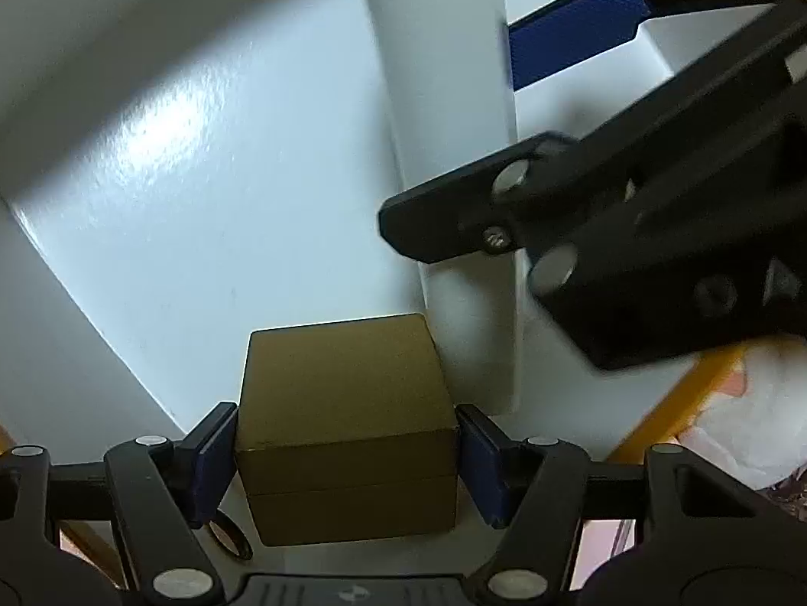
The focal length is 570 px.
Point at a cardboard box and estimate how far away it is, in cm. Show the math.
Pixel: (348, 421)
Endpoints: (237, 442), (455, 419)
Size in the image = sqrt((455 - 237)^2 + (442 - 419)^2) = 219 px
True size: about 5.1 cm
Depth = focal length * true size / size in the image = 570 * 5.1 / 219 = 13.3 cm
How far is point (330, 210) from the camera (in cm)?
19.9
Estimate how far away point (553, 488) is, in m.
0.082
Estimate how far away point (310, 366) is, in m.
0.146
